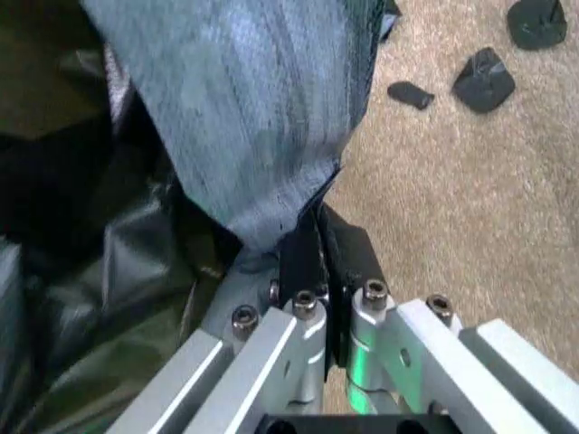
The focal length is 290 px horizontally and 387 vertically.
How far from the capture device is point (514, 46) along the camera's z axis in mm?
350

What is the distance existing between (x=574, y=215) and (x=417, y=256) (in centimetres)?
15.7

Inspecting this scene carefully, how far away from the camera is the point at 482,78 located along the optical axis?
348 mm

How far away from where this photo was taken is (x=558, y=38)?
343 millimetres

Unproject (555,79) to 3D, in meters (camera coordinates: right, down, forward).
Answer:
(0.309, -0.120, 0.333)

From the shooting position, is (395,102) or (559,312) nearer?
(559,312)

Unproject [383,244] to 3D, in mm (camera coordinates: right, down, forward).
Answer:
(108, 21, 324)

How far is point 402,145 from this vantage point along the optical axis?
1.149ft

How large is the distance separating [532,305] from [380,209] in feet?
0.515

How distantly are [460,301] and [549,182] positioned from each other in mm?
140

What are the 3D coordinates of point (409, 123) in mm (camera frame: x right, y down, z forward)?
(150, -87, 355)

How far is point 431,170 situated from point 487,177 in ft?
0.190

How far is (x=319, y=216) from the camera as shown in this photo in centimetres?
12.7

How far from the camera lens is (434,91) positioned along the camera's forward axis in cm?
35.8

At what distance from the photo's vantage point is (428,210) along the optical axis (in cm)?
32.4

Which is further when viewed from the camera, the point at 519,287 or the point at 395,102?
the point at 395,102

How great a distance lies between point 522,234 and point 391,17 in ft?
0.830

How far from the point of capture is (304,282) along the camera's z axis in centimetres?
9.7

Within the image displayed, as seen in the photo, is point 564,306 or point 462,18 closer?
point 564,306

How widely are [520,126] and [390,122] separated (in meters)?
0.141

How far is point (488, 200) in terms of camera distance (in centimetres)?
31.5
